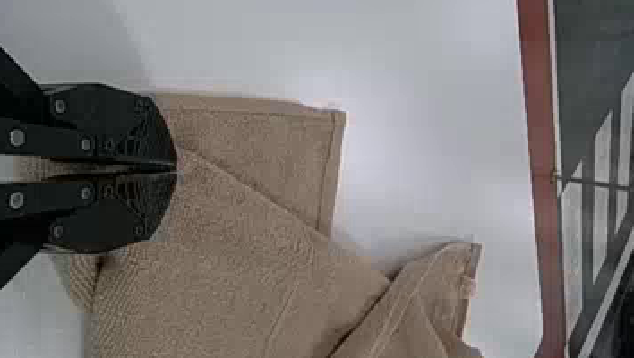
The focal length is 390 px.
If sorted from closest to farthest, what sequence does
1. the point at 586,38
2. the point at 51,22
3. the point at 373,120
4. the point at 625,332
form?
the point at 51,22, the point at 373,120, the point at 586,38, the point at 625,332

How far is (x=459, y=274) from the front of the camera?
478 millimetres

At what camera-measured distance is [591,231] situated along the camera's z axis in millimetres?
4400

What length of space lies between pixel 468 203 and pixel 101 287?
41.6 centimetres

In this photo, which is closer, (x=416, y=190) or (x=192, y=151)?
(x=192, y=151)

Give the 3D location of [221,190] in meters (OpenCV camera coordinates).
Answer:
(-0.066, 0.008, 0.267)

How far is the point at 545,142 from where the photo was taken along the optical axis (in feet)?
9.922

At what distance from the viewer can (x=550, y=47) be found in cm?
277.3

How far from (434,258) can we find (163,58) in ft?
1.061

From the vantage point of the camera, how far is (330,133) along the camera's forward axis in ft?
1.063

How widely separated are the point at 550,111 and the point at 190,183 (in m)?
3.359

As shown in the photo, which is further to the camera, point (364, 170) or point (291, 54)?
point (364, 170)

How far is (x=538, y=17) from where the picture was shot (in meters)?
2.540

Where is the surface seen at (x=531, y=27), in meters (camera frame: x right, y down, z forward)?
(1.373, -0.974, 2.483)

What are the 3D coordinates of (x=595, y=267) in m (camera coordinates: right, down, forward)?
(3.344, 1.064, 4.743)

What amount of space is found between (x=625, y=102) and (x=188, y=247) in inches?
222.83

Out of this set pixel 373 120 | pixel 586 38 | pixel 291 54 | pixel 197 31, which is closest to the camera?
pixel 197 31

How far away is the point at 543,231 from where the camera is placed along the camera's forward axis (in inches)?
131.08

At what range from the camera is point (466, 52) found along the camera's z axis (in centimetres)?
43.3

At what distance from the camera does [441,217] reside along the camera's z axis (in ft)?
1.514

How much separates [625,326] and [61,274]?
8.426 meters

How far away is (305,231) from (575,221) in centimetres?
447.8

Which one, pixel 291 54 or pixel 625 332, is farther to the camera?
pixel 625 332
